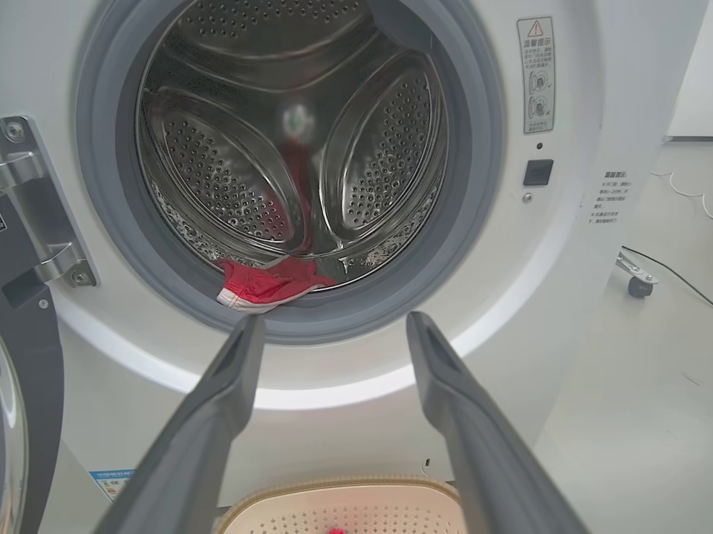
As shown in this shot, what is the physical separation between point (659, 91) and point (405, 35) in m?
0.184

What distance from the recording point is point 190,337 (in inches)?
13.09

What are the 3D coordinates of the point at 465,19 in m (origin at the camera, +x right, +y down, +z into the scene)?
(0.070, -0.158, 0.232)

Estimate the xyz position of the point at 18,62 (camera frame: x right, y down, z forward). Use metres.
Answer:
(-0.217, -0.132, 0.206)

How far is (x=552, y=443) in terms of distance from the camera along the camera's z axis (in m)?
0.597

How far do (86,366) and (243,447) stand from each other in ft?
0.603

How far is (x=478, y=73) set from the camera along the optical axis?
250mm

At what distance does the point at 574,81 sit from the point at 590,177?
0.241ft

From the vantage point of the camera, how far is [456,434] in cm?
7.0

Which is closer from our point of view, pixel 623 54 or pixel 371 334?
pixel 623 54

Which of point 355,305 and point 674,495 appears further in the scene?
point 674,495

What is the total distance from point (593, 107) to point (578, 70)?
28 mm

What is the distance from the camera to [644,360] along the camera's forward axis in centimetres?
77.3

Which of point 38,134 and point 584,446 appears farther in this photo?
point 584,446

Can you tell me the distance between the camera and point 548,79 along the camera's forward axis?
0.263 meters

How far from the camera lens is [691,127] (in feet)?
7.585

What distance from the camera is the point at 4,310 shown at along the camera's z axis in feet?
0.675
